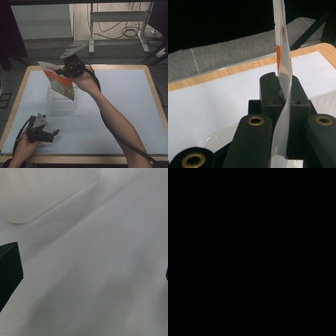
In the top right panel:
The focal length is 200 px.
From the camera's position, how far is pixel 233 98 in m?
0.395

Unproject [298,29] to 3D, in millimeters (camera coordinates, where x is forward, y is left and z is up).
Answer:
(1614, -390, 450)

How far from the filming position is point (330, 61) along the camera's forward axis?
474mm

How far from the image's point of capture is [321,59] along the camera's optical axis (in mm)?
461

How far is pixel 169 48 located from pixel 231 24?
465mm

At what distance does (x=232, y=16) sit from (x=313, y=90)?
1129 millimetres

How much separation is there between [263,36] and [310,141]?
160.7 centimetres

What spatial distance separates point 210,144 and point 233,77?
8.28 inches

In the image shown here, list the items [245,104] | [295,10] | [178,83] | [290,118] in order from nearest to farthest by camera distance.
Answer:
[290,118] < [245,104] < [178,83] < [295,10]

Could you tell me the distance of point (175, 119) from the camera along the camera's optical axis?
0.365m

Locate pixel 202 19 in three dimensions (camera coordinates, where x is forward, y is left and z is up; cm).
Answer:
(132.1, 33.0, 43.0)

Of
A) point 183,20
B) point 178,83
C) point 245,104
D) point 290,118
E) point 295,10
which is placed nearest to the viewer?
point 290,118

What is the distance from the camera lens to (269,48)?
4.968ft

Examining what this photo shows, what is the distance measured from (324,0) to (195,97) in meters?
1.406

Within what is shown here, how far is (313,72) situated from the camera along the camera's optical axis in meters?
0.434

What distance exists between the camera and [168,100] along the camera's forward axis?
1.290 ft

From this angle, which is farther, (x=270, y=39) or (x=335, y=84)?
(x=270, y=39)

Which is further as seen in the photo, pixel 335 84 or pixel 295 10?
pixel 295 10

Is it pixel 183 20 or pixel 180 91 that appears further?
pixel 183 20

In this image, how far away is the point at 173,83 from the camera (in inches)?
17.57

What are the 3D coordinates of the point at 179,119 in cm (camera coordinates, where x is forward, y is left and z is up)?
(36.6, 13.1, -6.3)

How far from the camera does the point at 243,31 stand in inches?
59.94

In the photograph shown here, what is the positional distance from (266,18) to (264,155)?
5.062 feet
